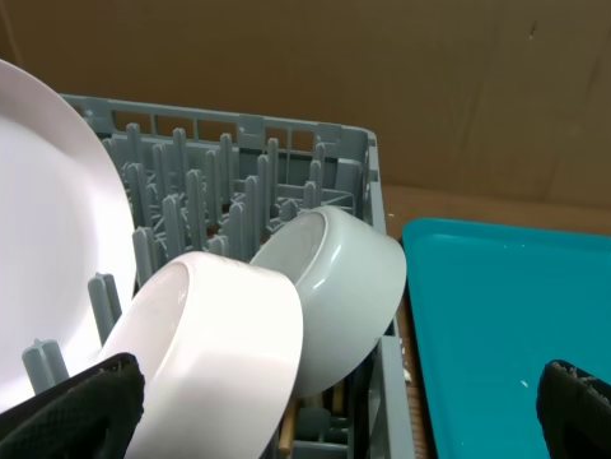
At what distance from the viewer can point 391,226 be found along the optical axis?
50.3 centimetres

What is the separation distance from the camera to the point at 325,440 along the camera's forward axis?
0.24m

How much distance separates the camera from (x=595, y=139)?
21.46 inches

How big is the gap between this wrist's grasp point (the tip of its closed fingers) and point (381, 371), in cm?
9.7

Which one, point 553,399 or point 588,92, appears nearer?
point 553,399

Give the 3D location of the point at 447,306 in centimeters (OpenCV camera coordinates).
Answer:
(13.1, 7.1, 37.1)

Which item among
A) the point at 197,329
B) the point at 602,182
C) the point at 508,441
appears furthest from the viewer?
the point at 602,182

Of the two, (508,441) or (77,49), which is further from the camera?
(77,49)

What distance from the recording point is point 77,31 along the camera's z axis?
59.2 cm

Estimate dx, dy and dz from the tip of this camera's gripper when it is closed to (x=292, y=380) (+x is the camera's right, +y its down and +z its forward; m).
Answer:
(-0.013, 0.027, 0.073)

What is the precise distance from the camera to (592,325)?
0.36 m

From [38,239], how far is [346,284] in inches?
7.68

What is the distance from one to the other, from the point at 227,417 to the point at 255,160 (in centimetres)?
39.6

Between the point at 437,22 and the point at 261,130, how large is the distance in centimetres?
25.6

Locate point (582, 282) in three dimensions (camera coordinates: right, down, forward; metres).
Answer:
(0.296, 0.057, 0.415)

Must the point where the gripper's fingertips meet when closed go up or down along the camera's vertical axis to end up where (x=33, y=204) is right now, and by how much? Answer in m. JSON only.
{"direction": "up", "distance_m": 0.049}

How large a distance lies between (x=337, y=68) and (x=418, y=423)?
0.44 m

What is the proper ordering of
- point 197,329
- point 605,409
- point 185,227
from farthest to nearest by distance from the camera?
point 185,227 > point 197,329 > point 605,409

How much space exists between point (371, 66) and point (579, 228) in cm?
35.5

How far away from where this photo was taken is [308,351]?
199 mm

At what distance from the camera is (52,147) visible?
0.28 m

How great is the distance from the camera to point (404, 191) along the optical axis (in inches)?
23.33

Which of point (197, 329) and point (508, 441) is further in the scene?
point (508, 441)

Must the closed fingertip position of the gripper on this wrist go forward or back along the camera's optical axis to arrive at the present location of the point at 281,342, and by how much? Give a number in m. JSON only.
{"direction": "forward", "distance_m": 0.078}

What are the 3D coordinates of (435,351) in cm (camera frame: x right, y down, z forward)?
(10.5, 9.8, 32.4)

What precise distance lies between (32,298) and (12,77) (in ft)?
0.41

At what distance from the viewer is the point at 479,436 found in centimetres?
26.1
